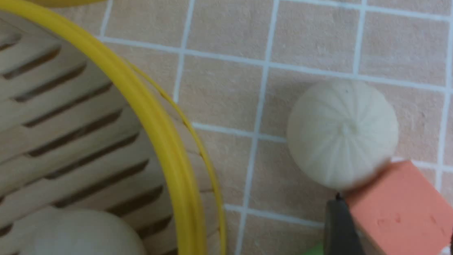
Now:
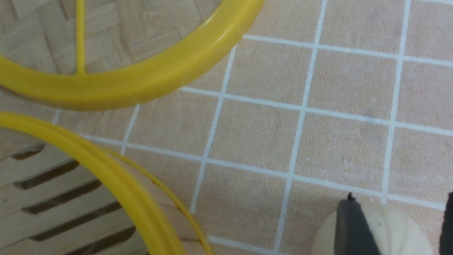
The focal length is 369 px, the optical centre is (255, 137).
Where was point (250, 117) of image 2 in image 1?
[225, 7]
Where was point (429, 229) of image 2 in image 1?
[396, 105]
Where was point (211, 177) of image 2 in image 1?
[190, 67]
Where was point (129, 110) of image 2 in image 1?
[103, 4]
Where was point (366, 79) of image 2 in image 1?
out of view
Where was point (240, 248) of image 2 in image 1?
[222, 132]
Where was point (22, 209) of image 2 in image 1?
[9, 98]
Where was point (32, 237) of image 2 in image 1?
[23, 124]
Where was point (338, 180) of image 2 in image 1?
[312, 64]
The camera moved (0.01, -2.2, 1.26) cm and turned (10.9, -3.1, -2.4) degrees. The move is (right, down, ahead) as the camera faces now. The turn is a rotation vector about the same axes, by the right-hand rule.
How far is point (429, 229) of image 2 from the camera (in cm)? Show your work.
Same point in image 1: (396, 105)
Lens distortion: small
Without the rotation = (396, 105) rotated by (-10.9, 3.1, 2.4) degrees = (420, 182)
Shift in y = 182 - 229 = -47 px
Pixels from centre = 182 - 137 = 45 px
Depth = (focal length * move down - pixels from centre * move ahead) / shift = (369 * (-2.2) - 45 * 1.26) / (-47) = (-811.8 - 56.7) / (-47) = -868.5 / (-47) = 18.5 cm
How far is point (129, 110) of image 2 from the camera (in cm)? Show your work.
Same point in image 1: (103, 4)
Lens distortion: small
Without the rotation = (103, 4) rotated by (-10.9, 3.1, 2.4) degrees = (136, 76)
Shift in y = 76 - 110 = -34 px
Pixels from centre = 76 - 137 = -61 px
Depth = (focal length * move down - pixels from centre * move ahead) / shift = (369 * (-2.2) - (-61) * 1.26) / (-34) = (-811.8 - (-76.86)) / (-34) = -734.94 / (-34) = 21.6 cm
